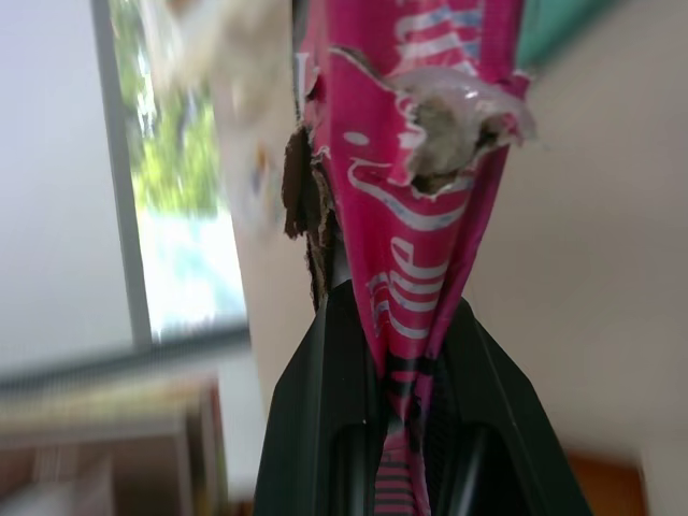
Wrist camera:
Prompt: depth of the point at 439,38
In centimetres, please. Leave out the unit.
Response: 5.5

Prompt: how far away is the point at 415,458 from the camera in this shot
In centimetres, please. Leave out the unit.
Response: 7.4

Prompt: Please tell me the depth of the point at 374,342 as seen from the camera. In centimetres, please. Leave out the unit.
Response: 6.5

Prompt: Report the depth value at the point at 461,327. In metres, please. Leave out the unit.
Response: 0.070

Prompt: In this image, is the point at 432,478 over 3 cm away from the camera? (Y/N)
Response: Y

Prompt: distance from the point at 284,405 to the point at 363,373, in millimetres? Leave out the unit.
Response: 12

